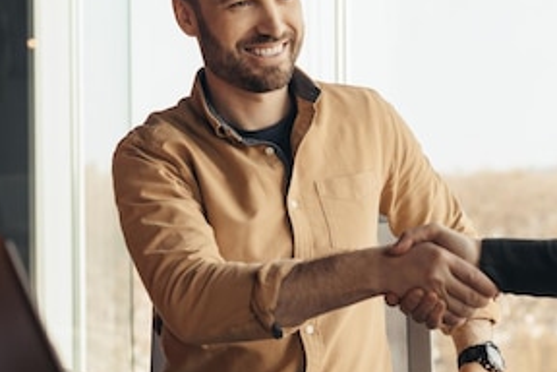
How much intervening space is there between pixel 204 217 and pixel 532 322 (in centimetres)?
134

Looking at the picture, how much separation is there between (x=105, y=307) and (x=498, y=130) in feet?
6.52

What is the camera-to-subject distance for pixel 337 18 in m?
4.55

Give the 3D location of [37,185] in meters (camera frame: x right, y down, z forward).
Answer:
(-0.86, 0.00, 5.41)

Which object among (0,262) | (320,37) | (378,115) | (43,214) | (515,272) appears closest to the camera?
(0,262)

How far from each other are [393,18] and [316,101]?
1.45 meters

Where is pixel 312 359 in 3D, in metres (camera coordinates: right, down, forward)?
(0.06, 0.30, 2.57)

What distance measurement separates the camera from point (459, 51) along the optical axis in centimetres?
385

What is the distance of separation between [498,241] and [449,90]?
5.21ft

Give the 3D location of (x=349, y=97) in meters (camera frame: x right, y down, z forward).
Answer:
(0.13, -0.17, 2.85)

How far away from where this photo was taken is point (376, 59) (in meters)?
4.30

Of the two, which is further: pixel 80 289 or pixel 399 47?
pixel 80 289

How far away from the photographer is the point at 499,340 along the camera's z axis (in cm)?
380

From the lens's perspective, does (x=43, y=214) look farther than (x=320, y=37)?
Yes

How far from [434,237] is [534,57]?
1347mm

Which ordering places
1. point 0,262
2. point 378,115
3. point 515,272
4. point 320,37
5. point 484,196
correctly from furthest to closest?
point 320,37
point 484,196
point 378,115
point 515,272
point 0,262

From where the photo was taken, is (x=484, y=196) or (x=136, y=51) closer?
(x=484, y=196)

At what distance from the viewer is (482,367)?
255cm

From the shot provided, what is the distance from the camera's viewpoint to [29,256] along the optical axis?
542 centimetres

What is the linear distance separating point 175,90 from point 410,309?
2633 mm

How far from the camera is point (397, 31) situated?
13.6ft

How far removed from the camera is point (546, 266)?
7.40ft

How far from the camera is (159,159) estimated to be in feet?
8.87
